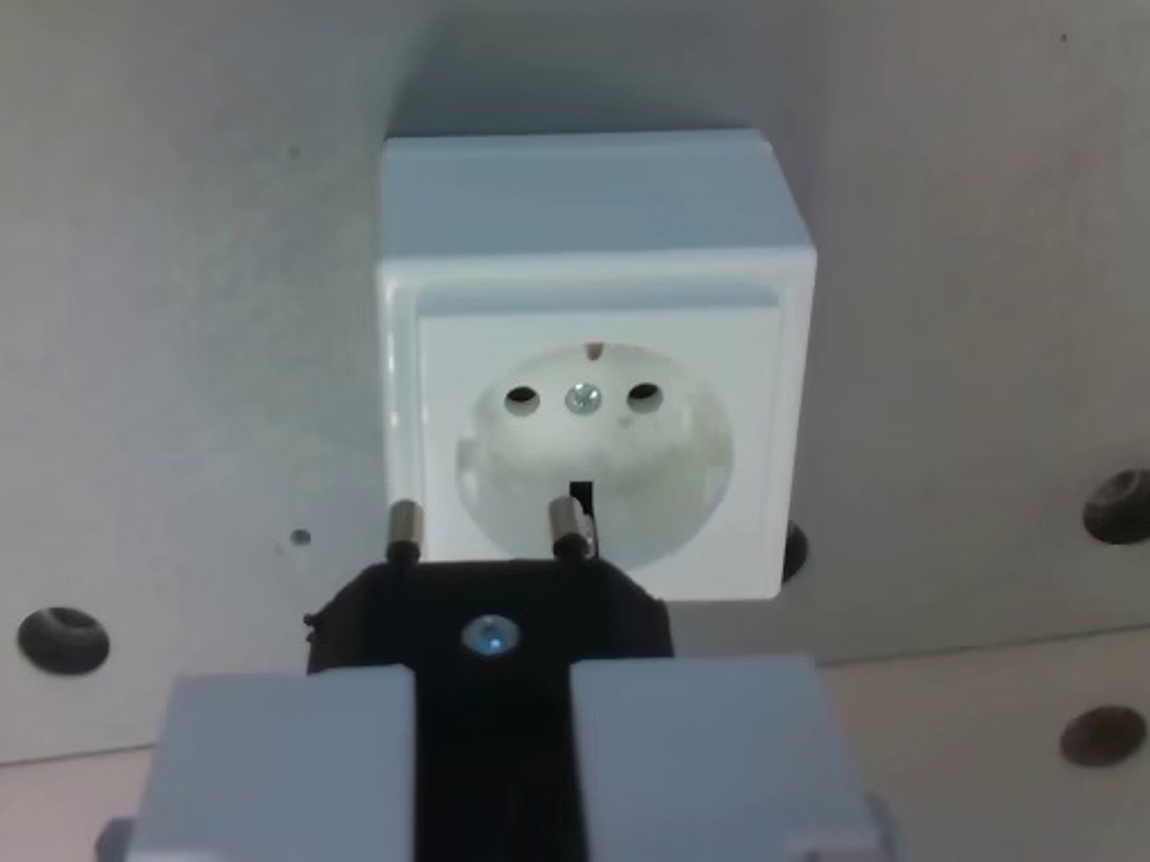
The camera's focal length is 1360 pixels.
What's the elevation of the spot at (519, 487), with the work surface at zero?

approx. 1.6 inches

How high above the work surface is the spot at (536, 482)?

approx. 1.5 inches

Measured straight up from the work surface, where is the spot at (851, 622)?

approx. 0.0 inches

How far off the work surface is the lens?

approx. 8.5 inches

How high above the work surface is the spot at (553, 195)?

approx. 1.0 inches

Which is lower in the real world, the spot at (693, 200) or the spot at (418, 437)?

the spot at (693, 200)

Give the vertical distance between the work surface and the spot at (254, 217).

approx. 0.0 inches

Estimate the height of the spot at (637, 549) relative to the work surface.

approx. 1.9 inches

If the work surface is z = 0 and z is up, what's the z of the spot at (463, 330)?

approx. 2.0 inches

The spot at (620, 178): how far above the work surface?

approx. 0.8 inches

